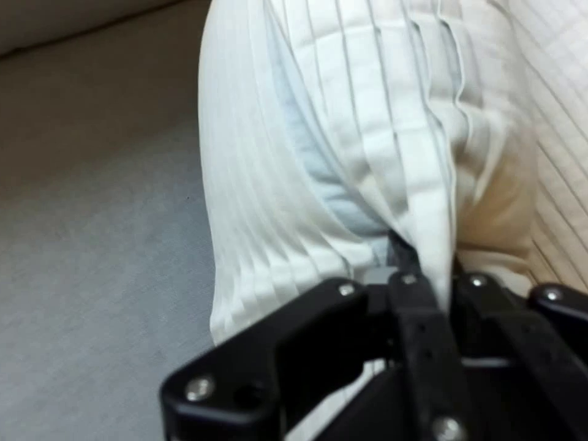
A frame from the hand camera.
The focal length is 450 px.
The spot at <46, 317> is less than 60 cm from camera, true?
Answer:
Yes.
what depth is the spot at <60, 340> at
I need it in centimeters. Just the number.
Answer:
41.4
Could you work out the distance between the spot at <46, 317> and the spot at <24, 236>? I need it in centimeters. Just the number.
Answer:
7.5
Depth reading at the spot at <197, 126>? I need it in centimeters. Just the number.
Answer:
44.7
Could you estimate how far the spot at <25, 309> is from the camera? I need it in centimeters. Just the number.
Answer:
41.5
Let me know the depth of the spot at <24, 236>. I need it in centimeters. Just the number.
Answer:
42.2
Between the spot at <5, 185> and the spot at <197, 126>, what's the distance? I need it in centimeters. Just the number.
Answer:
17.6
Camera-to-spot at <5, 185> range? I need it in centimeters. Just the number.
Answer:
42.6
